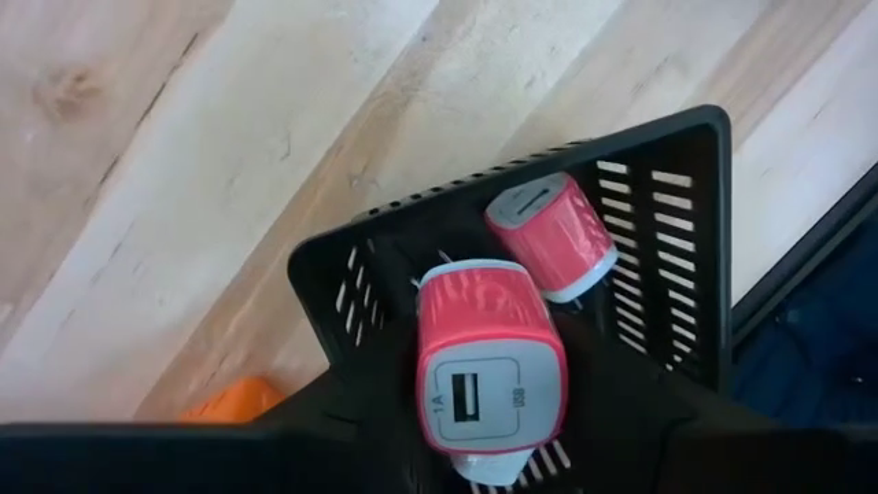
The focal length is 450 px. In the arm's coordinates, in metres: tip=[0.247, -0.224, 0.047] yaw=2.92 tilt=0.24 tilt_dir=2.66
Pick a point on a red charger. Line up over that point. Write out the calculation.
Red charger: pixel (490, 369)
Spot straight below the gripper: (484, 328)
Gap right in the picture ≈ -0.008 m
Gap up in the picture ≈ 0.009 m (measured in the arm's xy plane; from this camera angle, the point appears below the landing spot)
Picture right, in the arm's axes = (cos(yaw), sin(yaw)) = (cos(2.92), sin(2.92)) = (-0.976, 0.220)
Picture up, in the arm's axes = (-sin(yaw), cos(yaw)) = (-0.220, -0.976)
Move = gap right * picture right + gap up * picture up = -0.008 * (-0.976, 0.220) + 0.009 * (-0.220, -0.976) = (0.006, -0.011) m
Goal = tip + move = (0.247, -0.224) + (0.006, -0.011) = (0.253, -0.235) m
Distance to move = sqrt(0.006^2 + (-0.011)^2) = 0.013 m
Lined up already (within 0.02 m)? 0.013 < 0.02, so yes
